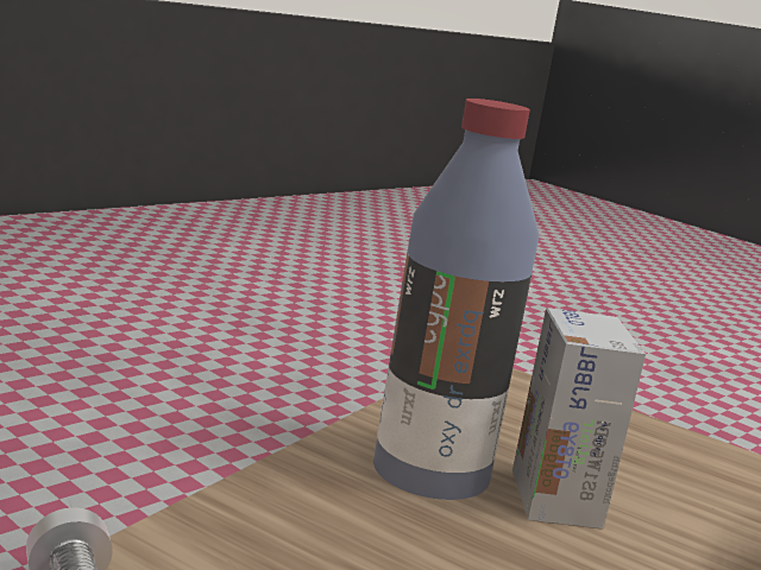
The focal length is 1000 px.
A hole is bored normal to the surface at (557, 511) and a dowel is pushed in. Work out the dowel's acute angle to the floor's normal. 90°.
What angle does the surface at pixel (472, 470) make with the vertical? 1°.
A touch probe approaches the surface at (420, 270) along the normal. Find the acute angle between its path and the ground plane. 0°.
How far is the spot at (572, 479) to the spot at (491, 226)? 12.9 cm.
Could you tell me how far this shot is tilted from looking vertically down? 73°.
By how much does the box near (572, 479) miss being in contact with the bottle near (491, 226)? 1.3 cm.
